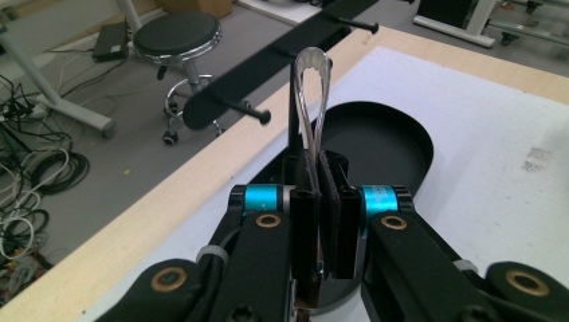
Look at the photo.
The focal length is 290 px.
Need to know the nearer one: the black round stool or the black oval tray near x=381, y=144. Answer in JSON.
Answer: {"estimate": "black oval tray"}
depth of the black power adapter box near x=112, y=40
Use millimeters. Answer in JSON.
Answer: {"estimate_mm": 1893}
